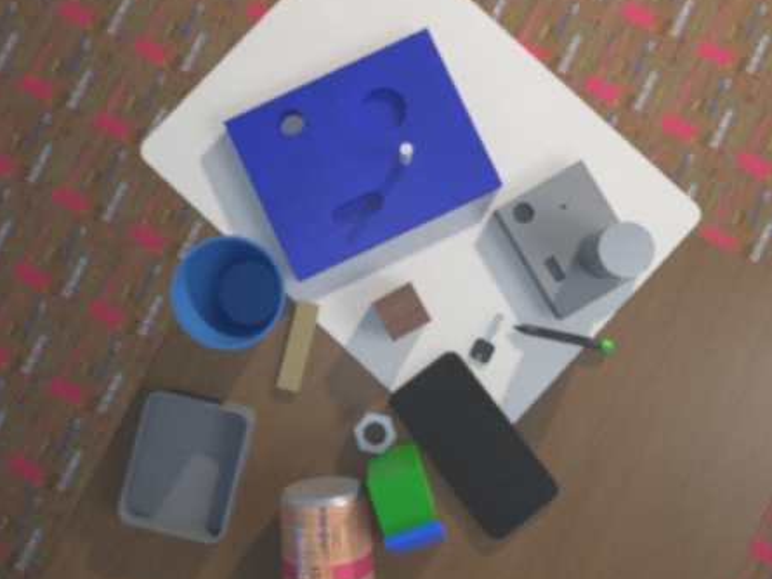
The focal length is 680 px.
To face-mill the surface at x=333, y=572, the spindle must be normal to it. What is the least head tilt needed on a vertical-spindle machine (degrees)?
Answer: 13
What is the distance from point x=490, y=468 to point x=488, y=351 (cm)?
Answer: 10
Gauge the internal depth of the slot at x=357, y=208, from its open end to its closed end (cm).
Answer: 1
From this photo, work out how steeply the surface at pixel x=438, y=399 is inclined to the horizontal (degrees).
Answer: 0
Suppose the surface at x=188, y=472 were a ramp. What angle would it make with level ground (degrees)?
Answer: 0
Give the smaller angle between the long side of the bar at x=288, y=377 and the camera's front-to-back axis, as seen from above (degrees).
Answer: 13
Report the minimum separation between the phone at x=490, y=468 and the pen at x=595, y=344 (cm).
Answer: 5
